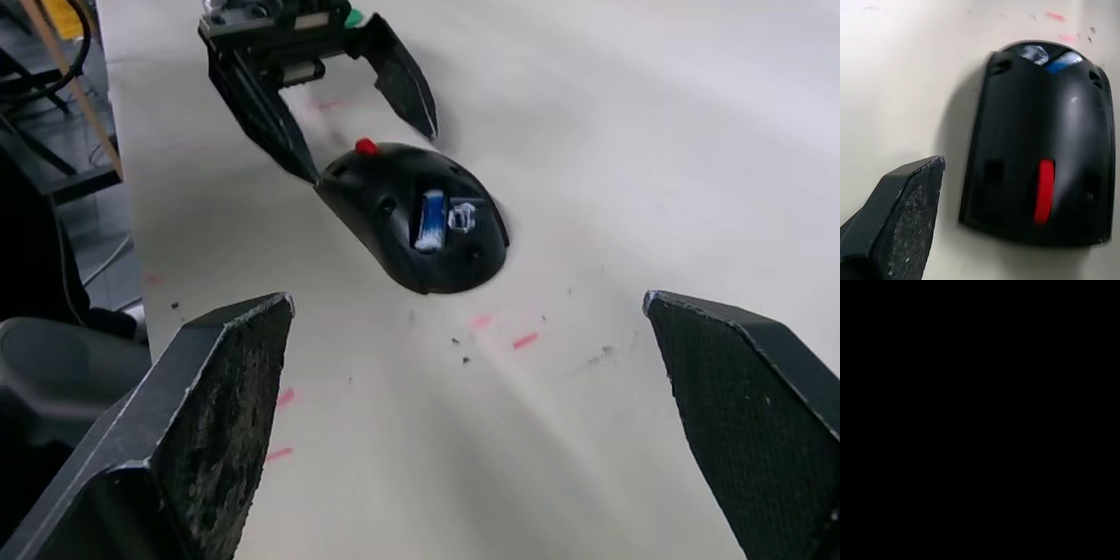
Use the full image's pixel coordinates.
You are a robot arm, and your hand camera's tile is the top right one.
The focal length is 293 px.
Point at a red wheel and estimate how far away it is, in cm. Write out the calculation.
Location: (1045, 190)
Opposite edges: (1042, 224), (1048, 159)
Size in the image = √((1048 − 1042)² + (224 − 159)²) = 65 px
Real size ≈ 2.4 cm
Distance = focal length × real size / size in the image = 293 × 2.4 / 65 = 10.8 cm
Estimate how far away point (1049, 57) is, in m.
0.142
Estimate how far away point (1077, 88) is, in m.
0.132
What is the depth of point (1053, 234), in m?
0.107
